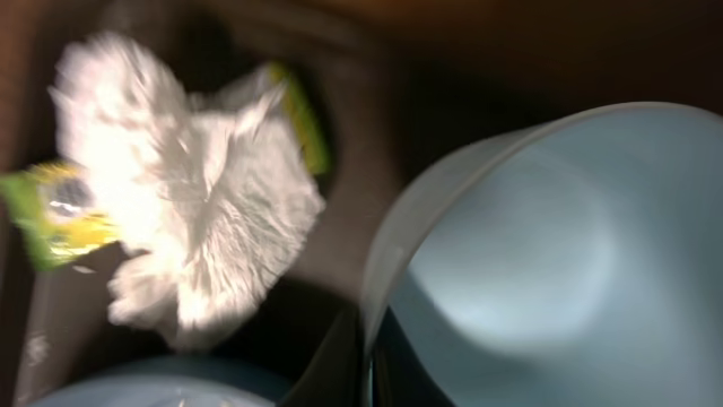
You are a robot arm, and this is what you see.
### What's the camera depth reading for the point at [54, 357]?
About 18.8 centimeters

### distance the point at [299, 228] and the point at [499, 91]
About 11.2 centimeters

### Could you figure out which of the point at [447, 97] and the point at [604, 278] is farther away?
The point at [447, 97]

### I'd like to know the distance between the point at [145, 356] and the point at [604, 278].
About 21.5 centimeters

